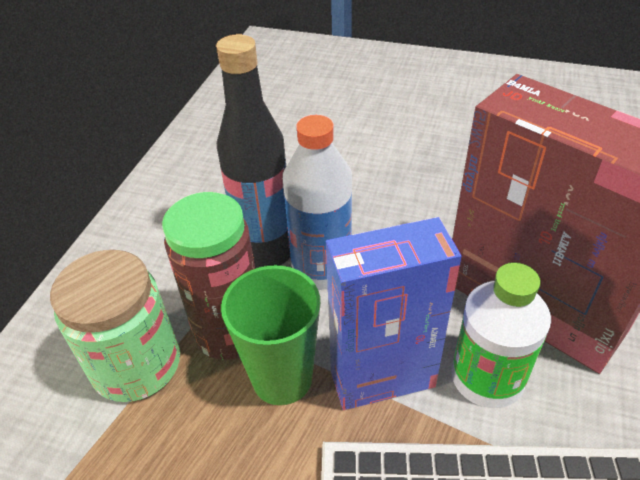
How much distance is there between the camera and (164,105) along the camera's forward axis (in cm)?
246.7

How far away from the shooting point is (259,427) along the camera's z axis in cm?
49.3

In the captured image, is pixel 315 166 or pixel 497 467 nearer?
pixel 497 467

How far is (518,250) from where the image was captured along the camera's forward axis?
500 millimetres

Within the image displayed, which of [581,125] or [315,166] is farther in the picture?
[315,166]

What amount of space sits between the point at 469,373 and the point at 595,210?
6.22 inches

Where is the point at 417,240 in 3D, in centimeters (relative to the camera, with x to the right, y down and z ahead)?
(6.5, 0.0, 40.4)

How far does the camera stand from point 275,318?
50.8 cm

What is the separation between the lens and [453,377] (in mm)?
515

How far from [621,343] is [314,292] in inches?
11.39

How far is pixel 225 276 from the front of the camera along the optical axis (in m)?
0.458

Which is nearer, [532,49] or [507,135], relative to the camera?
[507,135]

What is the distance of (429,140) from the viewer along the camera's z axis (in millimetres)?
754

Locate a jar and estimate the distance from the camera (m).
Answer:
(207,263), 0.444 m

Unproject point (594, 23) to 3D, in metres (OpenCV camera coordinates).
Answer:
(1.284, -1.012, 2.823)

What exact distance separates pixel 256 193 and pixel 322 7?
2742 mm

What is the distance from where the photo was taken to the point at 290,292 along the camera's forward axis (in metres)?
0.485

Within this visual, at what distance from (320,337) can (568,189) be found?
0.249 metres

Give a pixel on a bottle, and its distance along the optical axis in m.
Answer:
[252, 152], 0.511 m
